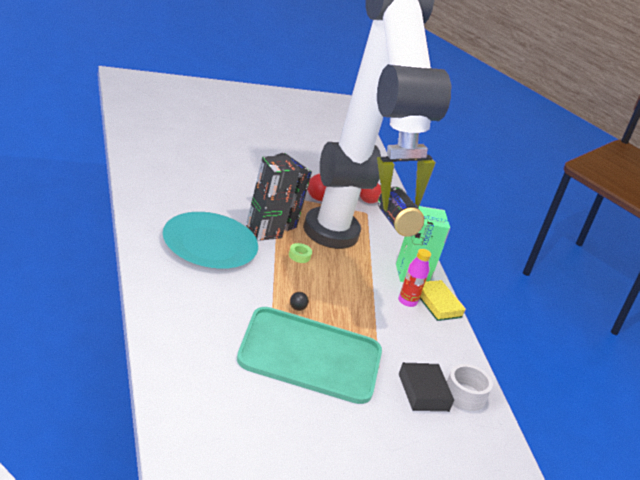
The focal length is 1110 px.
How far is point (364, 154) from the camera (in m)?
2.578
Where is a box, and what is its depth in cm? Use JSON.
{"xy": [426, 387], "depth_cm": 228.4}
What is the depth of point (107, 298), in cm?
333.0
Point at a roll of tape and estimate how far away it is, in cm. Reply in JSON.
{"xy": [300, 249], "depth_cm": 263.7}
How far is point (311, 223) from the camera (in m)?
2.693
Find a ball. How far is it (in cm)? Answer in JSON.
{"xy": [299, 301], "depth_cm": 242.5}
